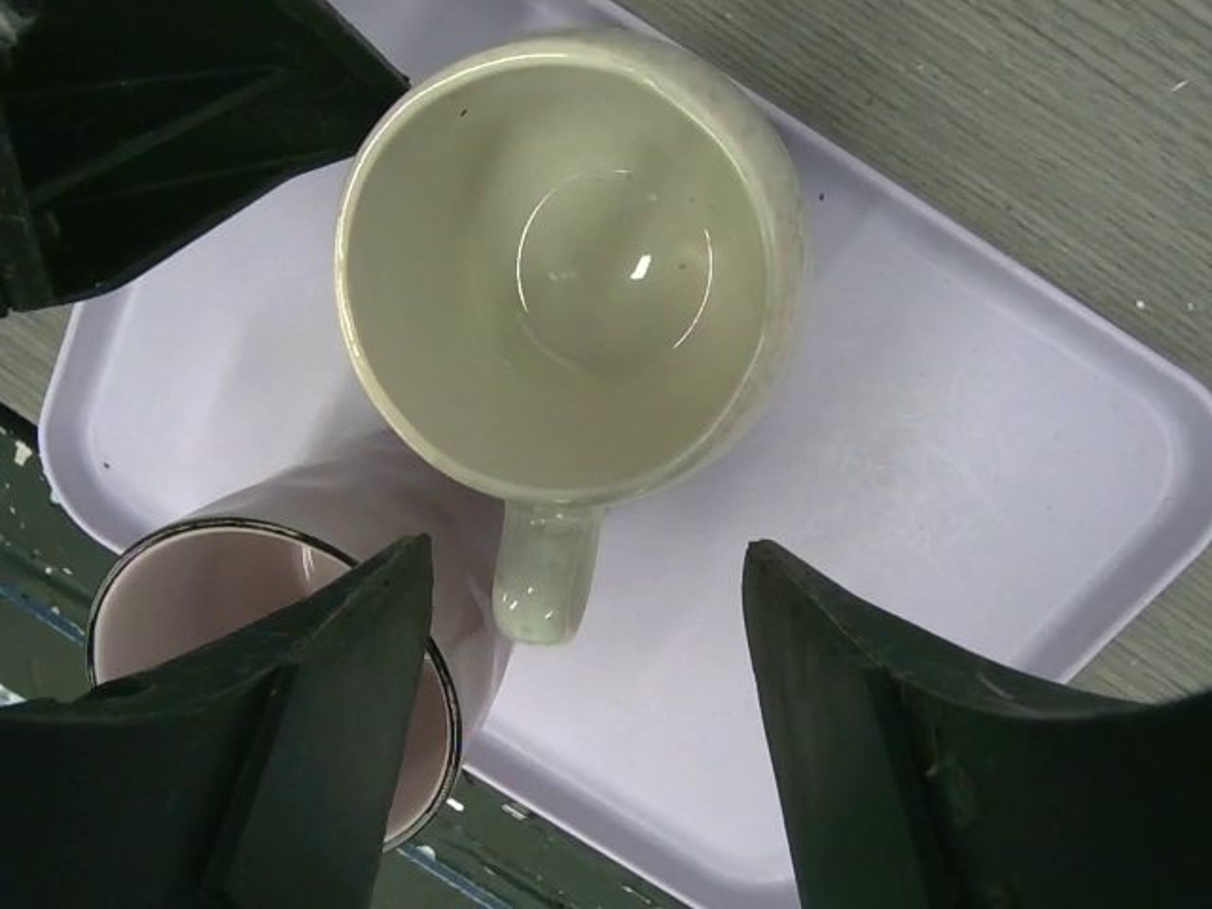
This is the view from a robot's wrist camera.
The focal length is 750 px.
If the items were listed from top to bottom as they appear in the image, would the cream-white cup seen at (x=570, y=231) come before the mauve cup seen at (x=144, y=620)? yes
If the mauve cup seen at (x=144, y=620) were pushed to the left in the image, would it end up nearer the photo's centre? no
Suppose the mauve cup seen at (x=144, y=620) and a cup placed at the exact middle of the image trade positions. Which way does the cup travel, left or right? left
